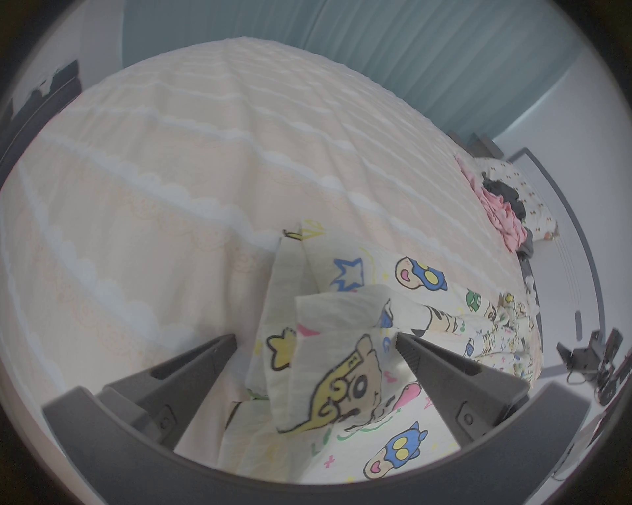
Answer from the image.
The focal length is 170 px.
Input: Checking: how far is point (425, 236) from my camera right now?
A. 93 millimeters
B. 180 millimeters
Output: B. 180 millimeters
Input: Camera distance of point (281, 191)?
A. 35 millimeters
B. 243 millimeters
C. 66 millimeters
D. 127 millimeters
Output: D. 127 millimeters
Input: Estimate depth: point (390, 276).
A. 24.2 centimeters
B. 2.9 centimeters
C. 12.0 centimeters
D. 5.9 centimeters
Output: C. 12.0 centimeters
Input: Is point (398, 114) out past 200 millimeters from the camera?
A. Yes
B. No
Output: A. Yes
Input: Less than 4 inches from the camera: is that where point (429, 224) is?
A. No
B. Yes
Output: A. No
